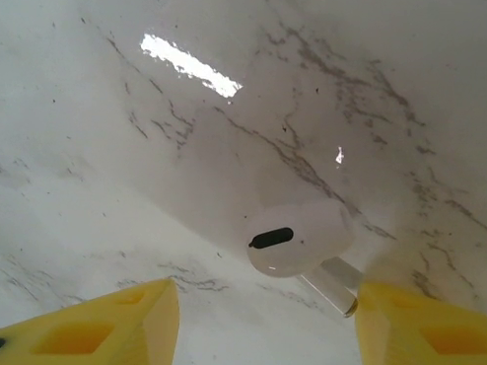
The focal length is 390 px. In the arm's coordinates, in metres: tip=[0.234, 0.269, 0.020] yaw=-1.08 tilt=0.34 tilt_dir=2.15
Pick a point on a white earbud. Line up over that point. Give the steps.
White earbud: pixel (292, 238)
Spot straight below the gripper: (280, 271)
Error right in the image ≈ 0.006 m
Error up in the image ≈ 0.023 m
Image right, in the arm's axes = (cos(yaw), sin(yaw)) = (cos(-1.08), sin(-1.08)) = (0.471, -0.882)
Image up, in the arm's axes = (-sin(yaw), cos(yaw)) = (0.882, 0.471)
Move = error right × image right + error up × image up = 0.006 × (0.471, -0.882) + 0.023 × (0.882, 0.471) = (0.023, 0.006) m
Target = tip + move = (0.234, 0.269) + (0.023, 0.006) = (0.257, 0.275) m
Length of the move = √(0.023² + 0.006²) = 0.024 m
Lined up before the move (within 0.02 m)? 0.024 ≥ 0.02, so no
